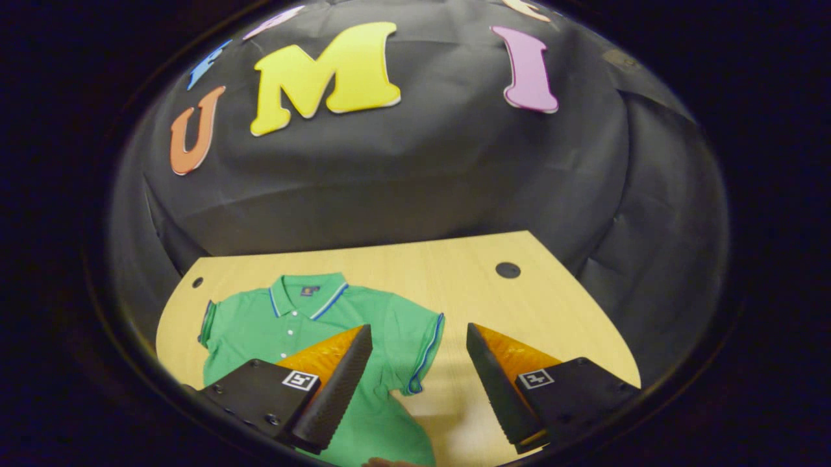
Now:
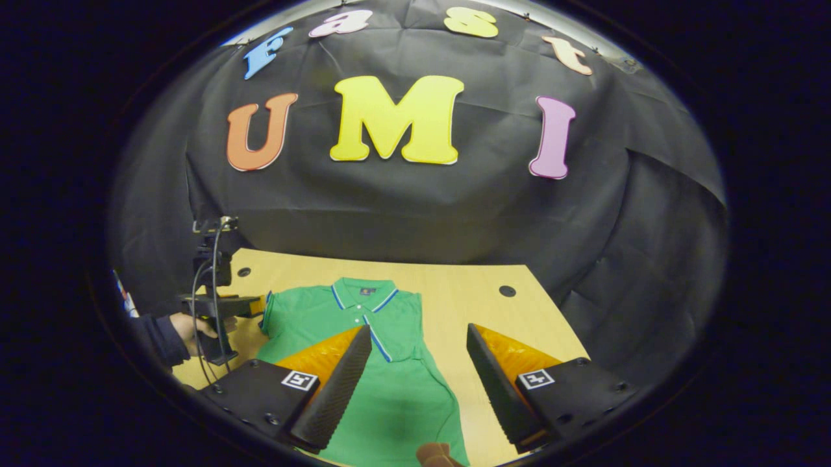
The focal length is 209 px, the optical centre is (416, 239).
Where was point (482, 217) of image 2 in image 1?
[454, 170]
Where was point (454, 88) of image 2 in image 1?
[384, 29]
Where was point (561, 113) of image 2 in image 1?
[528, 43]
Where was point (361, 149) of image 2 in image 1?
[281, 115]
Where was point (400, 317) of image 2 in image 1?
[345, 323]
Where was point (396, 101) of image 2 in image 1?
[315, 57]
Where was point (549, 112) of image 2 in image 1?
[512, 41]
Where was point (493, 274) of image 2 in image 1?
[485, 248]
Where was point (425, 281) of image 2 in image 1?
[389, 268]
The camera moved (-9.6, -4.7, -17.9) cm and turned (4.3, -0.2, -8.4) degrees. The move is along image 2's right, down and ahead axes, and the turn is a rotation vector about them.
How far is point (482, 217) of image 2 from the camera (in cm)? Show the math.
Match in image 1: (454, 170)
Lens distortion: too large to triangulate
Estimated depth ~ 61.2 cm
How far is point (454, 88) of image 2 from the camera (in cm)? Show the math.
Match in image 1: (384, 29)
Lens distortion: too large to triangulate
Estimated depth ~ 42.3 cm
